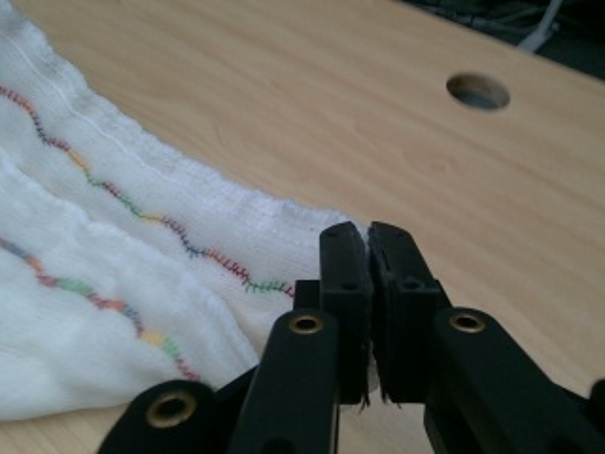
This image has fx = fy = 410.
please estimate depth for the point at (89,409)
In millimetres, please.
169 mm
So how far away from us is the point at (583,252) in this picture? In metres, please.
0.221 m
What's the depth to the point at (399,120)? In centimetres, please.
28.4 cm
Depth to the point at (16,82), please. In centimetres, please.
24.2 cm
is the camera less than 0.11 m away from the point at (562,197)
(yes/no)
No
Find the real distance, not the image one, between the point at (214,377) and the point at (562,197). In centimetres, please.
22.7 cm
